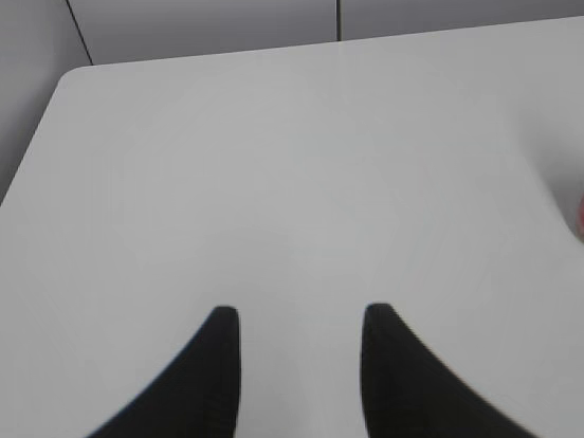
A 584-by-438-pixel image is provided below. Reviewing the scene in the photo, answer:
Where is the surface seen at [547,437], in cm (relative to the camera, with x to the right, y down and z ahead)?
(17.0, 14.5, 35.9)

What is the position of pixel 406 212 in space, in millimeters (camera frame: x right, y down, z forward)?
(111, -7, 505)

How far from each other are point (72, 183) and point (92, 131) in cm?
9.1

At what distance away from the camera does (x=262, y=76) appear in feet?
2.256

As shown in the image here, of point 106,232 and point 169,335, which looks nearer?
point 169,335

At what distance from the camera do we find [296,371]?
40.1 cm

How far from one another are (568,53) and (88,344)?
0.667 m

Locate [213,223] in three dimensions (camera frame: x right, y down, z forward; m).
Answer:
(-0.077, 0.005, 0.510)

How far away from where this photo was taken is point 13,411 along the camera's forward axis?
397 mm

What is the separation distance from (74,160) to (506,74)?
53.6 cm

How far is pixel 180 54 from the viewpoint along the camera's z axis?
821mm

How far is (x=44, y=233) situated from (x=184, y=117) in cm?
21.3

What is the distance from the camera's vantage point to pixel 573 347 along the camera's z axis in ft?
1.315

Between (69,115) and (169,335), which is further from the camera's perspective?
(69,115)

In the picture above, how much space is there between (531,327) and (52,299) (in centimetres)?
39.9

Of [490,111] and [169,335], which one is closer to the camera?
[169,335]

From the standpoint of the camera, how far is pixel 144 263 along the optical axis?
48.2cm

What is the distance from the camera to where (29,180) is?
0.575m

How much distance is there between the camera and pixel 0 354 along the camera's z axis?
1.410 ft

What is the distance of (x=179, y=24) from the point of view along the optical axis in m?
0.792

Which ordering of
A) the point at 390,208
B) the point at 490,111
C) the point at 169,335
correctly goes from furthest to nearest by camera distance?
the point at 490,111 → the point at 390,208 → the point at 169,335

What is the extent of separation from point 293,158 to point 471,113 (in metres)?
0.218

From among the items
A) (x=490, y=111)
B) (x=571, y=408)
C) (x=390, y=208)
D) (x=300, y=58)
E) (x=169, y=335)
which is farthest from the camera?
(x=300, y=58)
